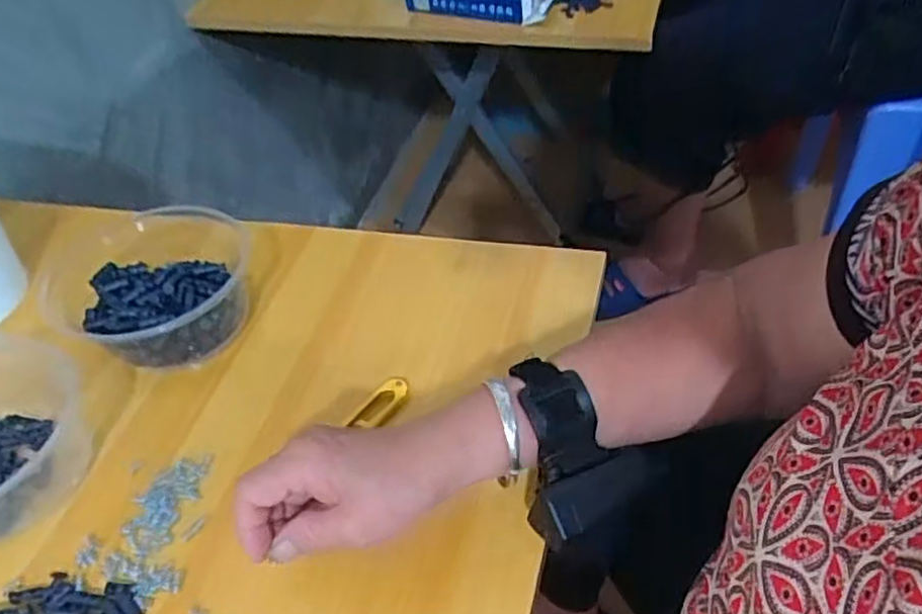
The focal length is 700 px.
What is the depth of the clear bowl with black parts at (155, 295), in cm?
51.5
